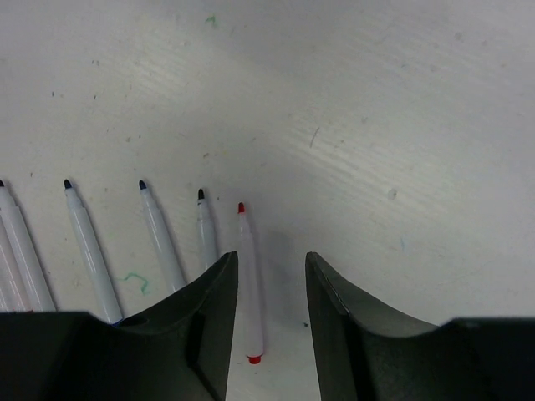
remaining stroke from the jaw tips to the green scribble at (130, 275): 7 millimetres.
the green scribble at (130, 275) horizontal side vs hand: Left.
